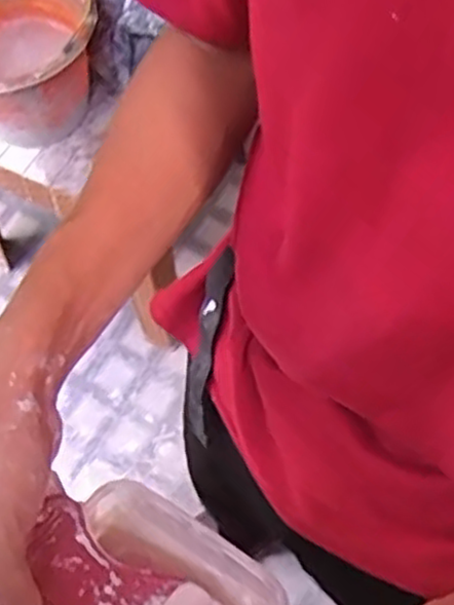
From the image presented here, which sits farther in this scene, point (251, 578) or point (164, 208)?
point (164, 208)

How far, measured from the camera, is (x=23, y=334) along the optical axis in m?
0.327

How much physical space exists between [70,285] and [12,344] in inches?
1.72

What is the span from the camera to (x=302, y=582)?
1373mm

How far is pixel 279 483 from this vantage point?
0.472 metres

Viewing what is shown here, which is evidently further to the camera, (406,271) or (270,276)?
(270,276)

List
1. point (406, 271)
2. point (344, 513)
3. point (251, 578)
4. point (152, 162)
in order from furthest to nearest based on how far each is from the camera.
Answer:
point (344, 513), point (152, 162), point (251, 578), point (406, 271)

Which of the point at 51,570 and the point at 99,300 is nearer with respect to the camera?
the point at 51,570

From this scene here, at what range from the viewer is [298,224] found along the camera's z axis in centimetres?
35.2

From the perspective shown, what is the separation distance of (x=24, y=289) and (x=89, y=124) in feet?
3.338

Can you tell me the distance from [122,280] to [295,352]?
9.6cm

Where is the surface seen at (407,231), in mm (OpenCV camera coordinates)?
(66, -26, 283)

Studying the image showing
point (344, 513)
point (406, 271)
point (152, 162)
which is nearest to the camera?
point (406, 271)

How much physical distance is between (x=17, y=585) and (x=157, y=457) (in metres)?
1.238

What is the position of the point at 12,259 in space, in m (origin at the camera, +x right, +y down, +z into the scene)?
(-0.503, -0.099, 1.760)

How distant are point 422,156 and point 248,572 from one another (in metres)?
0.212

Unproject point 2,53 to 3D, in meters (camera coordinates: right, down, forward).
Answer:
(-0.382, -0.421, 1.286)

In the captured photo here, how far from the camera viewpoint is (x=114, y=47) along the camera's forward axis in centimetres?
124.8

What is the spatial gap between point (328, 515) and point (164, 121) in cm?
25.2

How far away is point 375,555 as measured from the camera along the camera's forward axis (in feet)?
1.534

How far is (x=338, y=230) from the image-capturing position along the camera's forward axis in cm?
32.5

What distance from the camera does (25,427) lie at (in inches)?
11.91

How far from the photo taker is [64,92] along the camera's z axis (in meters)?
1.211
